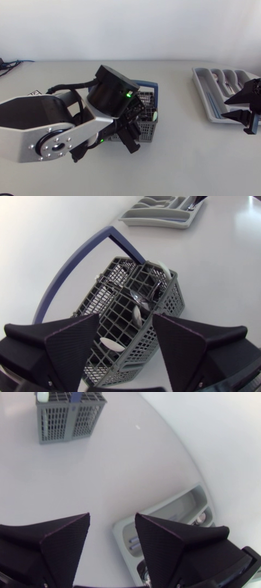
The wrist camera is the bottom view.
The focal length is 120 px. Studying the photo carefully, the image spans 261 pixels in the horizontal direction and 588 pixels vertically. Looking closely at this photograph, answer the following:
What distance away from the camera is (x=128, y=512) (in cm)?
27.8

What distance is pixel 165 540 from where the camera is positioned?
2.58 inches

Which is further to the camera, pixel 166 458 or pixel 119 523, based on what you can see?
pixel 166 458

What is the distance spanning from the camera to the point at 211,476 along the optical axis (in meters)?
0.53

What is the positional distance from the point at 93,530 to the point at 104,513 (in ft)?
0.14

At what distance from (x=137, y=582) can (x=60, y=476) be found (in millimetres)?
270

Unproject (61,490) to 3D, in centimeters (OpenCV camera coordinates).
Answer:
(-13.7, 0.2, 21.9)

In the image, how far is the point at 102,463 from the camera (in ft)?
0.96

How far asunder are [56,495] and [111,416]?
334mm

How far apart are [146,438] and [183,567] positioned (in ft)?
1.46

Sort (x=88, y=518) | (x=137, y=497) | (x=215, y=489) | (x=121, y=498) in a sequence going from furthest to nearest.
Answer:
(x=215, y=489) → (x=137, y=497) → (x=121, y=498) → (x=88, y=518)

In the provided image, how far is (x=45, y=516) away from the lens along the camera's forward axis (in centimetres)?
18.6

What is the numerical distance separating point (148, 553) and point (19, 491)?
0.812ft

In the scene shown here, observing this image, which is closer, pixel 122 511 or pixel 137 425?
pixel 122 511

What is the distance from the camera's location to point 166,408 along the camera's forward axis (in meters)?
0.57

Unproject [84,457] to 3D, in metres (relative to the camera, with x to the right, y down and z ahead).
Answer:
(-0.108, -0.078, 0.273)

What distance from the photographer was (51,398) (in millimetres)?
146

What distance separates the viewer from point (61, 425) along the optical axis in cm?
20.6

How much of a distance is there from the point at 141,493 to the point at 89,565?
0.21 metres

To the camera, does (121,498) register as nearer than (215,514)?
Yes

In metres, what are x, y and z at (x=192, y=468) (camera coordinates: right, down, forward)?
(0.299, -0.097, 0.531)

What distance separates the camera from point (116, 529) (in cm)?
21.6

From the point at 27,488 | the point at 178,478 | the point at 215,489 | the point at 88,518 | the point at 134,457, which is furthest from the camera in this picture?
the point at 215,489
